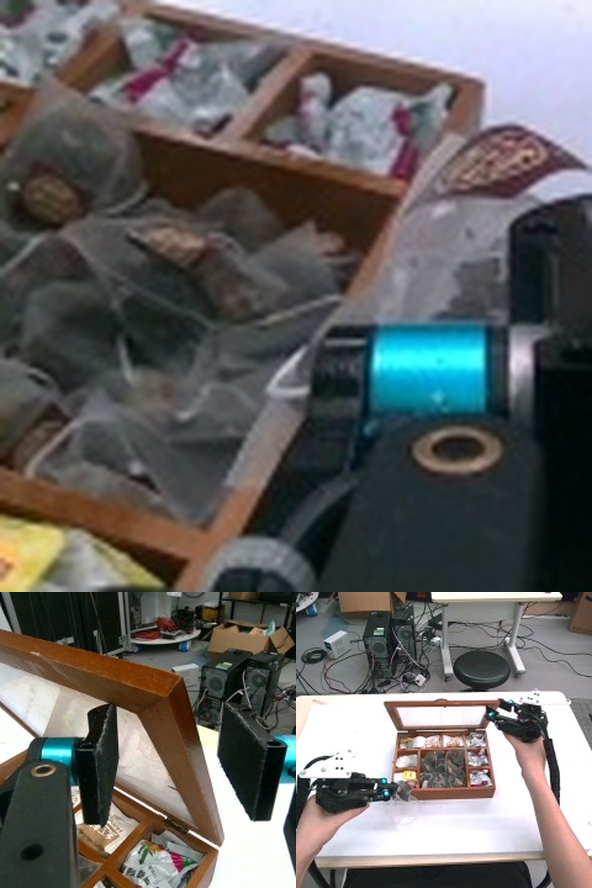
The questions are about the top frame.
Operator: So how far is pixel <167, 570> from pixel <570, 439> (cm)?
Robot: 16.4 cm
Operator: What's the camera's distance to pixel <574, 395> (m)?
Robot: 0.082 m
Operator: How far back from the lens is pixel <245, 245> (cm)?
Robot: 32.4 cm
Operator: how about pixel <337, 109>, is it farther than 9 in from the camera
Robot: yep
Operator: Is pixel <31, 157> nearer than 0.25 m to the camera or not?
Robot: nope
